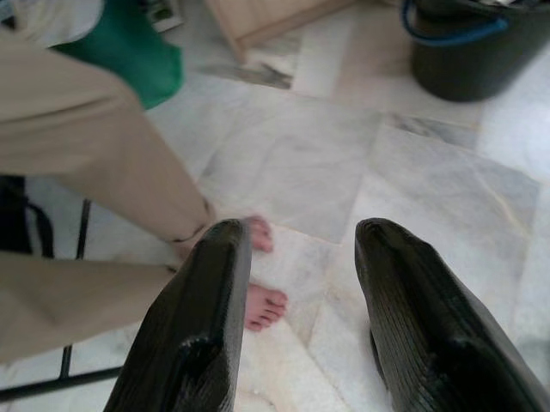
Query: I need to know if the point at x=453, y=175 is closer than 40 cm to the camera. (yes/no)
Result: no
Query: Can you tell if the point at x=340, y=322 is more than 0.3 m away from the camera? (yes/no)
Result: yes
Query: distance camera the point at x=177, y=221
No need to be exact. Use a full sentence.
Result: In camera coordinates, the point at x=177, y=221 has a depth of 55 cm.
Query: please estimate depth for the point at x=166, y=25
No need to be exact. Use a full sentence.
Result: Looking through the camera, the point at x=166, y=25 is about 100 cm away.
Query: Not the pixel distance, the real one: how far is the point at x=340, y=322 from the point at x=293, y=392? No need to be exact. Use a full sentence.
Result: The point at x=340, y=322 and the point at x=293, y=392 are 16 cm apart.
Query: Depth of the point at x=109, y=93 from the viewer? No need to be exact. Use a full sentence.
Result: From the lens, the point at x=109, y=93 is about 36 cm away.
